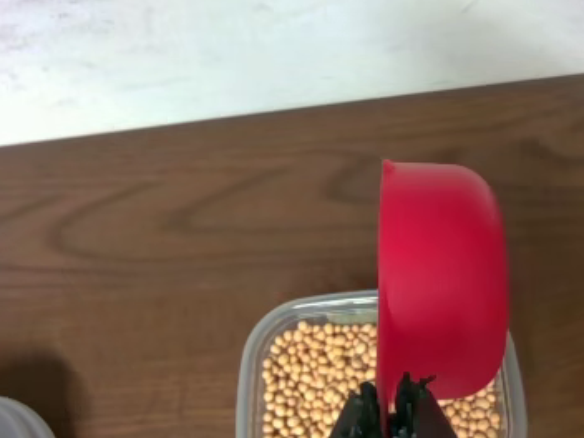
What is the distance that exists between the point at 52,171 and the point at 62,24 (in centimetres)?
14.9

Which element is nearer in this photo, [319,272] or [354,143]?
[319,272]

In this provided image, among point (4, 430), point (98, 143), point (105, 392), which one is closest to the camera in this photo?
point (4, 430)

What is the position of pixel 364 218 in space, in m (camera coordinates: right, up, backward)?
(0.059, 0.001, -0.432)

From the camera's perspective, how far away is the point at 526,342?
0.354m

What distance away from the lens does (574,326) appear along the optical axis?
35.1cm

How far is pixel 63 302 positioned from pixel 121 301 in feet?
0.159

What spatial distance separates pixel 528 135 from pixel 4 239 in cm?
45.7

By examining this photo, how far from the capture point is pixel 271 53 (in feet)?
1.474

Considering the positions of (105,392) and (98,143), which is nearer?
(105,392)

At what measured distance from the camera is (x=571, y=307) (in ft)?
1.174

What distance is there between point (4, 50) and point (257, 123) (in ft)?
0.649

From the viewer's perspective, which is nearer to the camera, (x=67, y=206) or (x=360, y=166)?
(x=360, y=166)

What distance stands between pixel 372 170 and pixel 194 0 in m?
0.184

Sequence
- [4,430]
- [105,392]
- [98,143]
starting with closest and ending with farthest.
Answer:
1. [4,430]
2. [105,392]
3. [98,143]

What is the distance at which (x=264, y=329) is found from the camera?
0.329 m

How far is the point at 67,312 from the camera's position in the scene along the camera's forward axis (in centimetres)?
44.9

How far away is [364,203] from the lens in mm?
439

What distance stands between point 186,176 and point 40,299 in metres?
0.151

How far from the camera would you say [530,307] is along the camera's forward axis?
365 millimetres

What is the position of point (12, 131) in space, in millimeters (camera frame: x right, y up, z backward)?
(-246, 77, -528)

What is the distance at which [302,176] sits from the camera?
1.527ft

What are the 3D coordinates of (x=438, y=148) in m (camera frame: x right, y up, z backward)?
(0.126, 0.060, -0.450)
